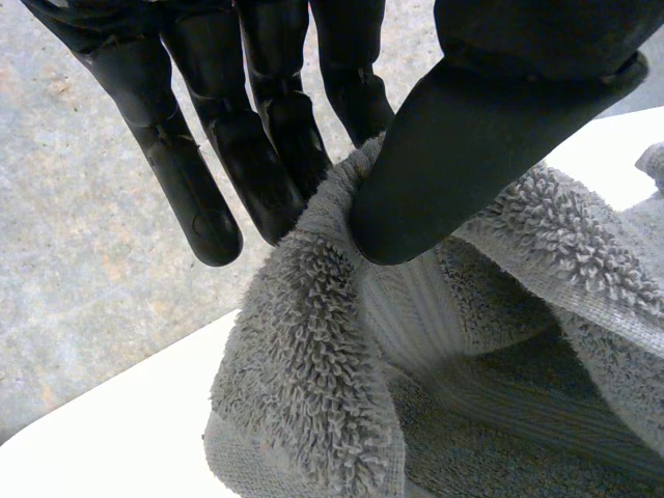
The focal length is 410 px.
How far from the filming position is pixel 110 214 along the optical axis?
60.8 cm

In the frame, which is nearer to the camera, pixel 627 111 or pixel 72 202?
pixel 72 202

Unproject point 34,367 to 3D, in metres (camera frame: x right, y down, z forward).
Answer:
(-0.438, 0.170, 0.592)

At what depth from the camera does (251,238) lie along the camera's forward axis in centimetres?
69.1

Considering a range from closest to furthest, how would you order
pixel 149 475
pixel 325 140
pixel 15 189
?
1. pixel 149 475
2. pixel 15 189
3. pixel 325 140

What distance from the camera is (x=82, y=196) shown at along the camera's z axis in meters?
0.592

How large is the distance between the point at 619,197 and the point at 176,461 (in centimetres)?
52.5

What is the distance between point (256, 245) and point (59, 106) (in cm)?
34.5

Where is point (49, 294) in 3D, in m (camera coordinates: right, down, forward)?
(-0.414, 0.061, 0.590)

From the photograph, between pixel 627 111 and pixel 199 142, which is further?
pixel 627 111

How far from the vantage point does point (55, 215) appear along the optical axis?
1.909ft

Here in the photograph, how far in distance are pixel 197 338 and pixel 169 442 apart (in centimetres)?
26.5

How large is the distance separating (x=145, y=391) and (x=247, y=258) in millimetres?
260

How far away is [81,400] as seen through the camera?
589 millimetres

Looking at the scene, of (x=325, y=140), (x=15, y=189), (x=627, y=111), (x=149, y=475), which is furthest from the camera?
(x=627, y=111)

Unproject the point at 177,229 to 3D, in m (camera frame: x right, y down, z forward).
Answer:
(-0.246, -0.036, 0.645)

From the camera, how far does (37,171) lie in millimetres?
569

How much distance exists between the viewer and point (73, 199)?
58.8 cm

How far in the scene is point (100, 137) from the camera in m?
0.593

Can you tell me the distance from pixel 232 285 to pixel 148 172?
0.222 metres

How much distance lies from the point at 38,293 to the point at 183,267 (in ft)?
0.659

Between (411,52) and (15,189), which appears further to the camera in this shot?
(411,52)

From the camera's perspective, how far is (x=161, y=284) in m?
0.645
